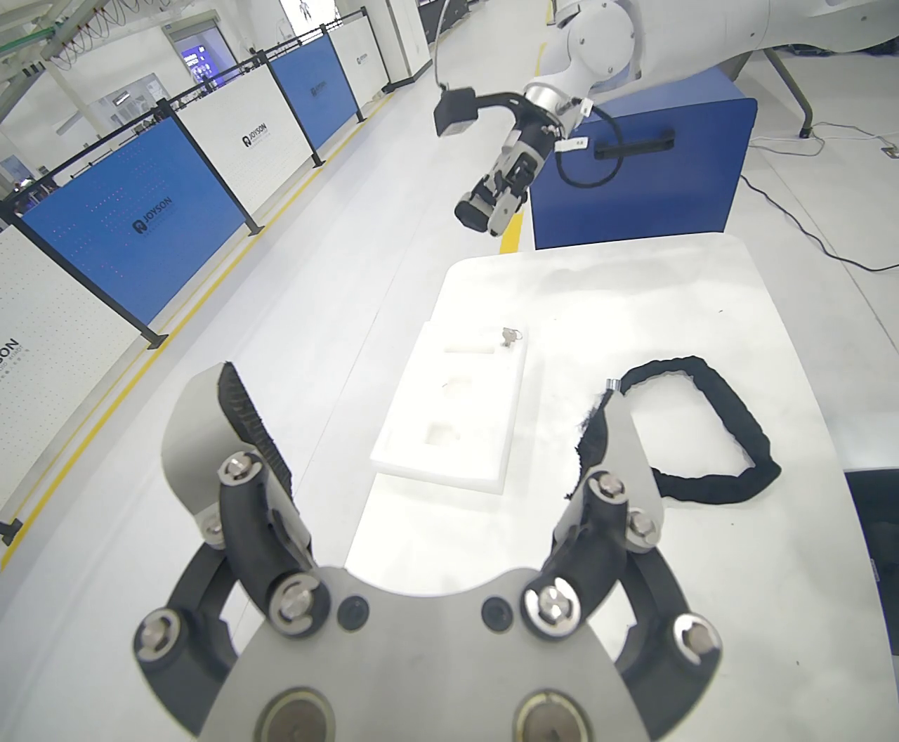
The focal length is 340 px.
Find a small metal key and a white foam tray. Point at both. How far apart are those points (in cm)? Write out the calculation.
Small metal key: pixel (510, 339), depth ≈ 58.9 cm
White foam tray: pixel (451, 413), depth ≈ 53.7 cm
Difference in the image plane ≈ 16.4 cm
Depth difference = 58.9 − 53.7 = 5.2 cm
Straight-line distance = √(difference in the image plane² + depth difference²) = √(16.4² + 5.2²) = 17.2 cm
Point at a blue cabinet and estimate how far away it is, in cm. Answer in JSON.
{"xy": [633, 176], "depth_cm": 65.9}
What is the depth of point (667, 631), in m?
0.06
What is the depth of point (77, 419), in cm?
216.2
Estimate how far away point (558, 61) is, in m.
0.37
